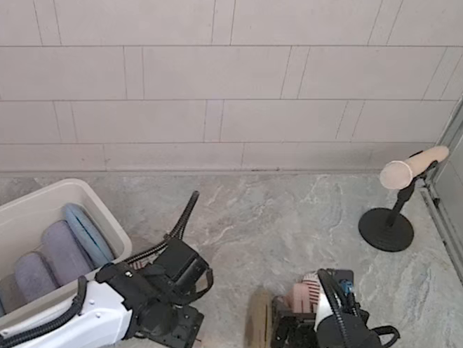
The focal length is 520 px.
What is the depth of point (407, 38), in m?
1.001
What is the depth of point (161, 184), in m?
1.213
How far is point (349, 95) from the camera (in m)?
1.112
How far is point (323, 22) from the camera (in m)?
0.973
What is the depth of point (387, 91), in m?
1.097
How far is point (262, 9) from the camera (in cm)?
95.2
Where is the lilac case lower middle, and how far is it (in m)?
(33, 276), 0.952 m
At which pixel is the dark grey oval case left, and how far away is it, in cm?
(10, 292), 97.3 cm
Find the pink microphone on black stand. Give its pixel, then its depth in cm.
(383, 228), 110.4 cm
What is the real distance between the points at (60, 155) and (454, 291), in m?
0.891
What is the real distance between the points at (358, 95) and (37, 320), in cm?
87.5
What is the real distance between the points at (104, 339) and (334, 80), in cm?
78.4
